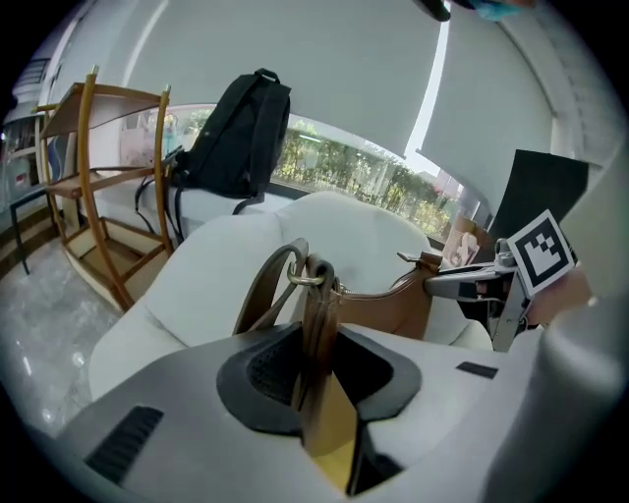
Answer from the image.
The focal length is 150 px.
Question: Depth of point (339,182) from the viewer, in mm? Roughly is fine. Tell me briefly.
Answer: It's about 738 millimeters away.

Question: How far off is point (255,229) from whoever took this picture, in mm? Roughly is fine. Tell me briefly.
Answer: I'd say 237 millimeters.

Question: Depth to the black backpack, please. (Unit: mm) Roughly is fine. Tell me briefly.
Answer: It's 380 millimeters away.

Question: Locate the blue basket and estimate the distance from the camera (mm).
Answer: I don't see a blue basket.

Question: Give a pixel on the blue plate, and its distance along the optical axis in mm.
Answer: I can't find the blue plate in this picture.

